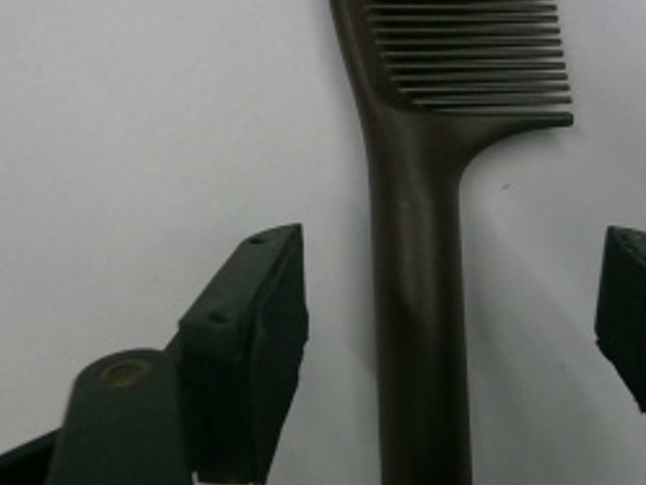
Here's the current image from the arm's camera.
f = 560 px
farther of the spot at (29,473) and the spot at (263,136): the spot at (263,136)
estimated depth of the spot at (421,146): 11.8 centimeters
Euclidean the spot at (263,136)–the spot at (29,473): 8.4 centimeters
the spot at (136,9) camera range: 13.6 centimeters
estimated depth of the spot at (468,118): 11.9 centimeters
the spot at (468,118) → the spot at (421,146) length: 1.3 centimeters
